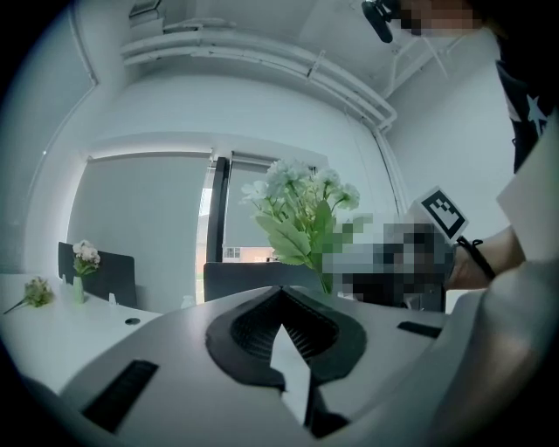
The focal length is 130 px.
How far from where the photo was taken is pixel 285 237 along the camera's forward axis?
0.481 ft

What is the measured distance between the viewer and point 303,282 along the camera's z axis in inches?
23.21

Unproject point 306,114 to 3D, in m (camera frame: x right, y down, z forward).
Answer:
(0.242, -1.002, 0.997)

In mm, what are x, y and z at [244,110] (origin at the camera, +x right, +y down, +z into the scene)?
(-256, -837, 780)

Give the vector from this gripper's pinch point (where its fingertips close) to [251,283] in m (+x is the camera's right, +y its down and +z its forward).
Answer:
(-0.126, 0.201, 0.416)

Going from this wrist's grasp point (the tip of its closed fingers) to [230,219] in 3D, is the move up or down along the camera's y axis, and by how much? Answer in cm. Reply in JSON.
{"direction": "up", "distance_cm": 7.9}

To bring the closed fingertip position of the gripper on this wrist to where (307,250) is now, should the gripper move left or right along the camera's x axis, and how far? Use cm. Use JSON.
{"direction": "right", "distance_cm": 2.3}

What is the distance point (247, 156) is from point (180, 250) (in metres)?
0.76

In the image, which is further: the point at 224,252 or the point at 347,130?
the point at 347,130

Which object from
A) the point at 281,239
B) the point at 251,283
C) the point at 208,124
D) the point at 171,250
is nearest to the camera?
the point at 281,239

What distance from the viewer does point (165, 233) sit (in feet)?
1.98

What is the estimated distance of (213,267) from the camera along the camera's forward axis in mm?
492

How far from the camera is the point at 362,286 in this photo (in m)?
0.14

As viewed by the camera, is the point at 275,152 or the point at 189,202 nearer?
the point at 189,202

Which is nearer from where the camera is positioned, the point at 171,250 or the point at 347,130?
the point at 171,250

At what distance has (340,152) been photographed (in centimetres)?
101.8

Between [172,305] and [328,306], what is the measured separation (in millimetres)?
867

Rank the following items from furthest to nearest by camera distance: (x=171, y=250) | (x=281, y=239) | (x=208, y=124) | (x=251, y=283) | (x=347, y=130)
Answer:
(x=347, y=130) → (x=208, y=124) → (x=171, y=250) → (x=251, y=283) → (x=281, y=239)

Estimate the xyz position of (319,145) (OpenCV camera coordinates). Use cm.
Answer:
(31.4, -62.4, 93.6)

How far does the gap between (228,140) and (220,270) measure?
777 millimetres

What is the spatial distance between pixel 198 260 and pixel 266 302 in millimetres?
758

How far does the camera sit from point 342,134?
44.49 inches

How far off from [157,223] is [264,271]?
667 mm

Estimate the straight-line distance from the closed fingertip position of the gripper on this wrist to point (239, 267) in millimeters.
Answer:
470

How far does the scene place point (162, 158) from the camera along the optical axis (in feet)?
2.17

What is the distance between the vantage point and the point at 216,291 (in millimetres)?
476

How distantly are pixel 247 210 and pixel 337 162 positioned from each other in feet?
2.64
